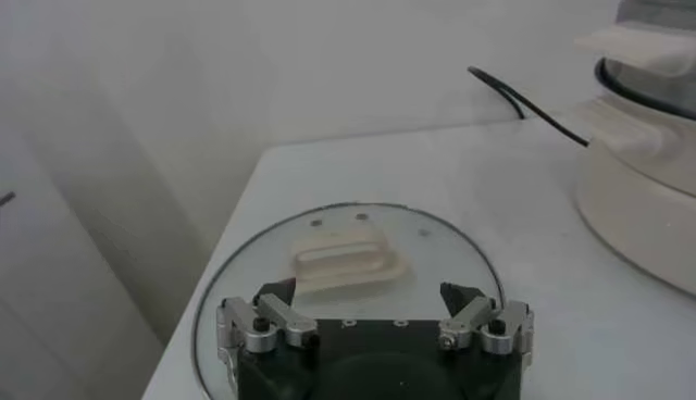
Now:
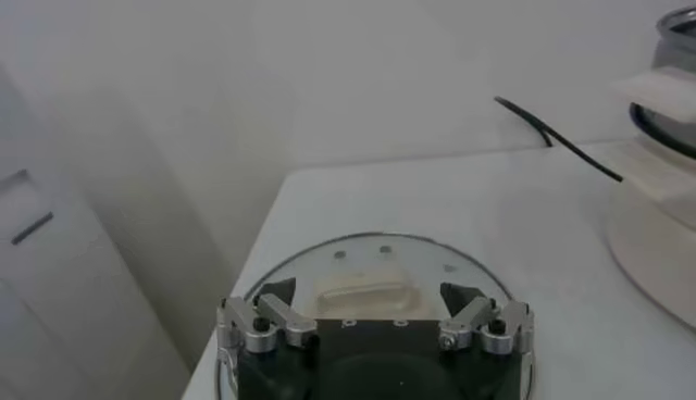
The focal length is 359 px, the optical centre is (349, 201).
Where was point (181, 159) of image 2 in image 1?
[151, 137]
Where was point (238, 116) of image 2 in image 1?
[210, 91]
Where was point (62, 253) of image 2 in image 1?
[25, 234]
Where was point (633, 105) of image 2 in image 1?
[599, 63]
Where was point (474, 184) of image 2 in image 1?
[449, 154]
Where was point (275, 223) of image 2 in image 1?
[250, 197]
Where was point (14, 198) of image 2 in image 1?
out of view
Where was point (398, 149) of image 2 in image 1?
[374, 123]
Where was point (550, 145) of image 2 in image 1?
[523, 116]
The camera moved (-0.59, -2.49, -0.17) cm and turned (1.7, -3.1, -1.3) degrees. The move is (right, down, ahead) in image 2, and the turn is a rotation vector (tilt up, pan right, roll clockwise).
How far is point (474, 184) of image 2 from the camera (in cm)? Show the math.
Same point in image 1: (449, 154)
Lens distortion: small
Corrected for the turn = (449, 154) rotated by (-1.7, 3.1, 1.3) degrees = (471, 167)
Parallax in y = 167 - 184 = -17 px
Pixels from centre = 167 - 201 = -34 px
Depth = (focal length * move down - pixels from centre * move ahead) / parallax = (359 * (-2.49) - (-34) * (-0.17)) / (-17) = (-893.91 - 5.78) / (-17) = -899.69 / (-17) = 52.9 cm
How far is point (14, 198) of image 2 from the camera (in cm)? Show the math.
Same point in image 1: out of view, so can't triangulate
Depth by eye ~ 45.2 cm
